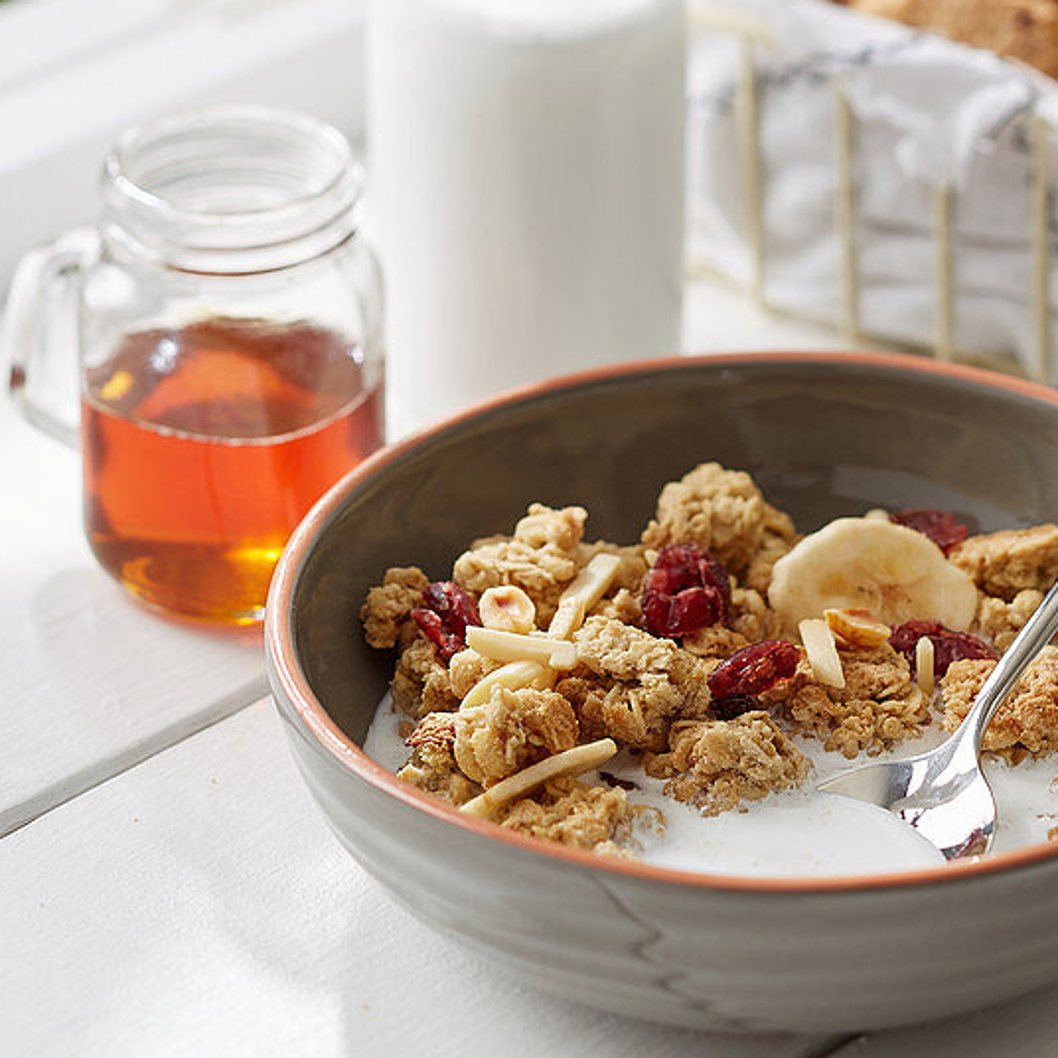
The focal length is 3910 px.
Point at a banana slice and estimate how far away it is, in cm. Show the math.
Location: (873, 577)
Edge pixels: (776, 567), (974, 587)
Apparent size = √((974 − 776)² + (587 − 567)²) = 199 px
True size ≈ 3.4 cm
Depth = focal length × true size / apparent size = 3910 × 3.4 / 199 = 66.8 cm
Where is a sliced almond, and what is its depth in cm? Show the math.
Location: (539, 776)
Edge pixels: (460, 810), (616, 743)
Apparent size = √((616 − 460)² + (810 − 743)²) = 170 px
True size ≈ 2.7 cm
Depth = focal length × true size / apparent size = 3910 × 2.7 / 170 = 62.1 cm
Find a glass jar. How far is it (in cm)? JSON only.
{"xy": [524, 48], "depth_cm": 73.0}
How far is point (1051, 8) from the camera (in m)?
0.79
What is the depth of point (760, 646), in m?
0.65
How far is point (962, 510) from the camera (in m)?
0.70
